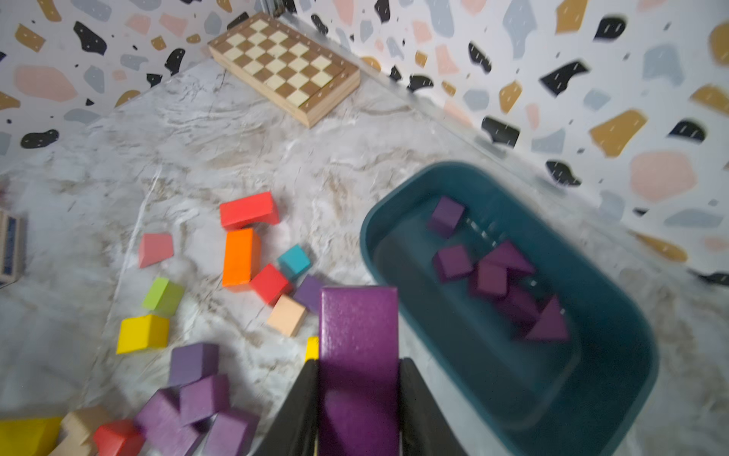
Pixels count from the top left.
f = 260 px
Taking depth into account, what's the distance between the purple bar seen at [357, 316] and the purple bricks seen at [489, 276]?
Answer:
8.5 inches
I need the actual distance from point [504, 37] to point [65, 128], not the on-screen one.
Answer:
27.2 inches
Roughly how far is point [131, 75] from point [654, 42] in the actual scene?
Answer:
28.4 inches
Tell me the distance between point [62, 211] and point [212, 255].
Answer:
8.6 inches
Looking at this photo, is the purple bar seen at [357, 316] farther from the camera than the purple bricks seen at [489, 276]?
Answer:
no
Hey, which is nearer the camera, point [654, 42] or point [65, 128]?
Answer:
point [654, 42]
